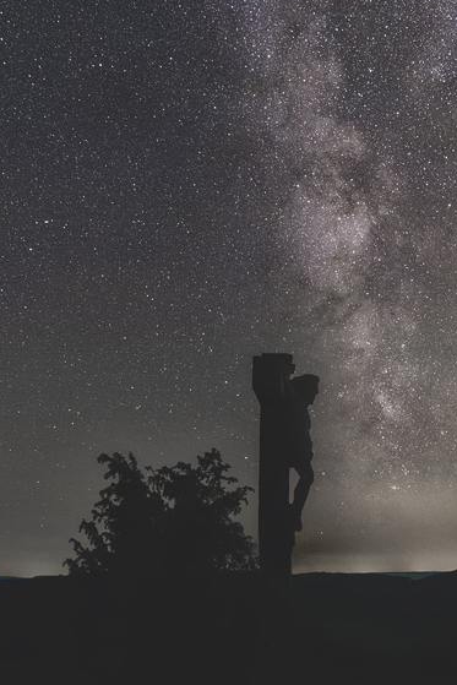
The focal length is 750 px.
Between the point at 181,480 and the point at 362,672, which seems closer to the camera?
the point at 362,672

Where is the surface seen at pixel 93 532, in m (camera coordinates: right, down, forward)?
(-3.62, 5.14, 19.84)

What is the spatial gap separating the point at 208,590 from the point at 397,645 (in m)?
7.80

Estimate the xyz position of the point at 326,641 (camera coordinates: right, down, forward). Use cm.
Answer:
(229, 703, 1705)

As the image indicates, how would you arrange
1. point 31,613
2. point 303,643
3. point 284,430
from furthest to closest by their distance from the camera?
1. point 31,613
2. point 303,643
3. point 284,430

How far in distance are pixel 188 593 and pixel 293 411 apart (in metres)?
4.02

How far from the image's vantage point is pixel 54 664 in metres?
14.2

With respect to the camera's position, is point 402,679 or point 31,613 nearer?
point 402,679

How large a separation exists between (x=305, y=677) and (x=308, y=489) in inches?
120

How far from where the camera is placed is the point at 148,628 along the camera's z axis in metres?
12.9

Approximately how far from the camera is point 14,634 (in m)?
17.4

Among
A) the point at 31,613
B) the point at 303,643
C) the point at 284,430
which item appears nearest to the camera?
the point at 284,430

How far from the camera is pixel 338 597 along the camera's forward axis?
111ft

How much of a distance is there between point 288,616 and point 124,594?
353 cm

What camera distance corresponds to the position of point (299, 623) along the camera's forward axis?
62.8 ft

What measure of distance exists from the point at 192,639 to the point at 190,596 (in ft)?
3.27

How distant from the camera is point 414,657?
1476 cm

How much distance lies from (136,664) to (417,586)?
3889cm

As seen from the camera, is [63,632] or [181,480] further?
[181,480]

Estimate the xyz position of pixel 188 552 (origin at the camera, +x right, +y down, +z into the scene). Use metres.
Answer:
(-0.90, 4.71, 16.43)

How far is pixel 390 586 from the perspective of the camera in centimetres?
4710

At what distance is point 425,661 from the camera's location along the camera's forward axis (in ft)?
47.9

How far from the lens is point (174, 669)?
12.0m
